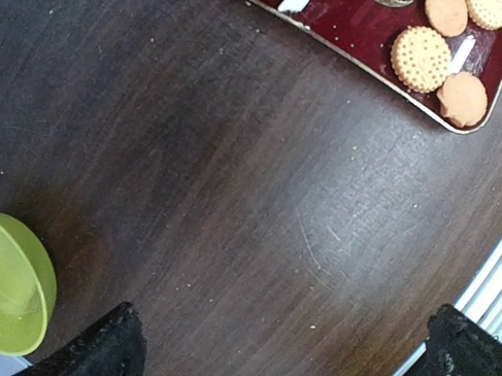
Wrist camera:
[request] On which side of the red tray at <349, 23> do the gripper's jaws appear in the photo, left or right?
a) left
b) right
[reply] a
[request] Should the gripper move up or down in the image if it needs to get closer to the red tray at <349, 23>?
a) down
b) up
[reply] b
